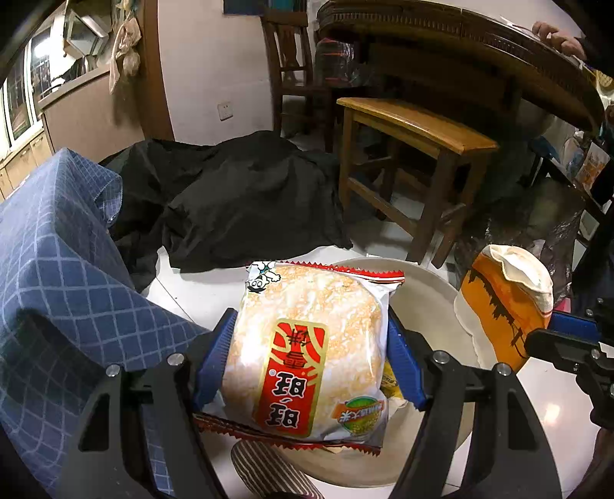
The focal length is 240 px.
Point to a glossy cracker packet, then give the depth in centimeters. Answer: column 307, row 357, 9.0 centimeters
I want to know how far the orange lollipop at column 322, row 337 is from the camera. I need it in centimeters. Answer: I can't see the orange lollipop here.
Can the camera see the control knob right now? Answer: No.
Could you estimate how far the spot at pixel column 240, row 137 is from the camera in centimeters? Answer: 100.9 centimeters.
